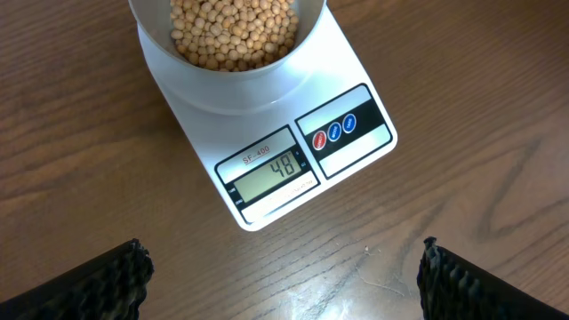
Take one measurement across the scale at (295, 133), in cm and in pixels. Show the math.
Physical size ≈ 15.0 cm
Endpoints: (183, 129), (344, 37)
Size in pixels = √((344 − 183)² + (129 − 37)²) = 185 px
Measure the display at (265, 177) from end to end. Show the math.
Physical size ≈ 5.0 cm
Endpoints: (239, 192), (295, 161)
Size in pixels = √((295 − 239)² + (192 − 161)²) = 64 px
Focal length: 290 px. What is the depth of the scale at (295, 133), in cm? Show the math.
Distance = focal length × physical size ÷ size in pixels = 290 × 15.0 ÷ 185 = 23.5 cm
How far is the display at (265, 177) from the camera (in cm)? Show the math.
Distance = focal length × physical size ÷ size in pixels = 290 × 5.0 ÷ 64 = 22.7 cm
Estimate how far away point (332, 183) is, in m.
0.24
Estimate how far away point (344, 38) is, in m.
0.24
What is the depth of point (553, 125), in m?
0.27
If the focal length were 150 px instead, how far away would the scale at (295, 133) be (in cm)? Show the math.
Distance = focal length × physical size ÷ size in pixels = 150 × 15.0 ÷ 185 = 12.2 cm
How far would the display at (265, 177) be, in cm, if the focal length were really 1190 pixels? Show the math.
Distance = focal length × physical size ÷ size in pixels = 1190 × 5.0 ÷ 64 = 93.0 cm
